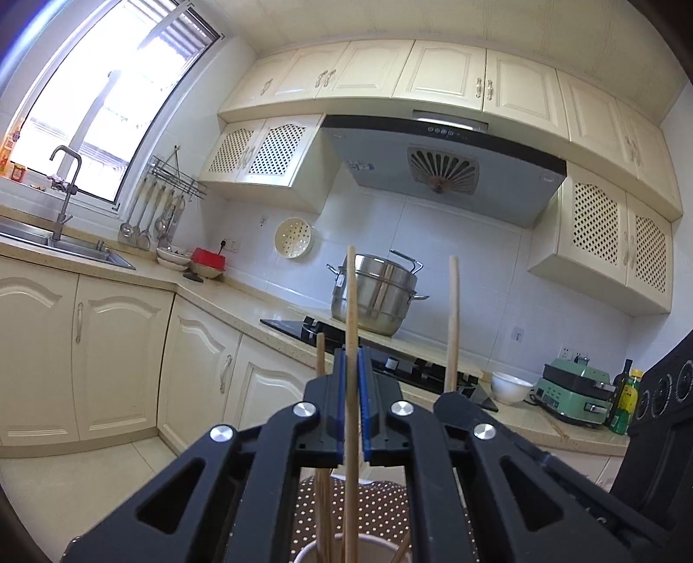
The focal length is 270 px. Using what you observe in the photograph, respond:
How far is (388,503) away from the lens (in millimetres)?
274

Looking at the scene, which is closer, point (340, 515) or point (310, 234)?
point (340, 515)

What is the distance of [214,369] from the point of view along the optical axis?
2.533ft

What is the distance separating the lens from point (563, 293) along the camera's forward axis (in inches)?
36.20

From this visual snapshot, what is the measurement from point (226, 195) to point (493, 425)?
5.611 feet

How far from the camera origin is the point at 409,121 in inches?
29.20

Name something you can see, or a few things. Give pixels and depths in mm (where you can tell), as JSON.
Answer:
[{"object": "white bowl", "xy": [510, 386], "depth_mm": 646}, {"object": "green appliance", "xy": [572, 389]}, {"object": "upright wooden chopstick", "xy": [351, 294]}, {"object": "sink", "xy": [65, 246]}, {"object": "cup", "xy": [377, 539]}]

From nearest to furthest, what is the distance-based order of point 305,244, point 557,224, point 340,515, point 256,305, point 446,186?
point 340,515, point 557,224, point 446,186, point 256,305, point 305,244

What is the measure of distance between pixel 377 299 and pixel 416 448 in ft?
2.619

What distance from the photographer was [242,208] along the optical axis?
1542mm

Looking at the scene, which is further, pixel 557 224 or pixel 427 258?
pixel 427 258

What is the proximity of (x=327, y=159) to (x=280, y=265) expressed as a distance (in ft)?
2.011

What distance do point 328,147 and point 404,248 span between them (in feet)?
2.094

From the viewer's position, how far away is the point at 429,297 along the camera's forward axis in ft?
3.698

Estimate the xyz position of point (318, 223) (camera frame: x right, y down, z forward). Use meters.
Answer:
(-0.153, -0.343, 1.361)

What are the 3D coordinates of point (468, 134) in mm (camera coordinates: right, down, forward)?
(379, -488, 672)

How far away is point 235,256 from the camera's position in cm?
151.3

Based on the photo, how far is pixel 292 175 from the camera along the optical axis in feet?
3.553
